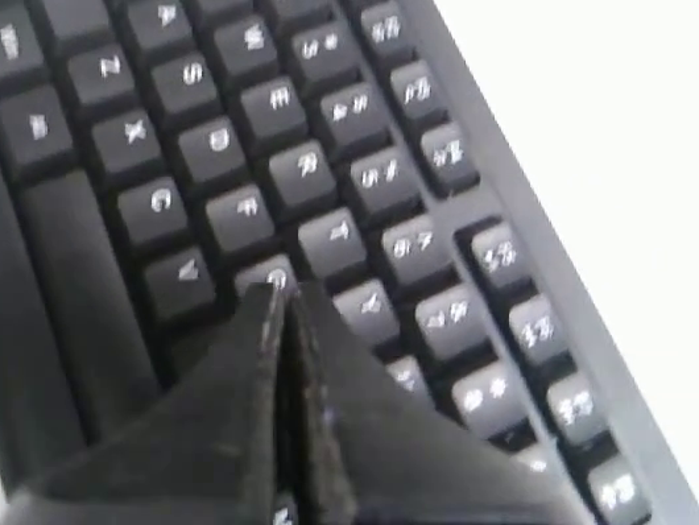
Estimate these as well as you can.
> Check the distance from my fingertips to the keyboard at column 185, row 96.
A. 7.7 centimetres
B. 4.2 centimetres
A
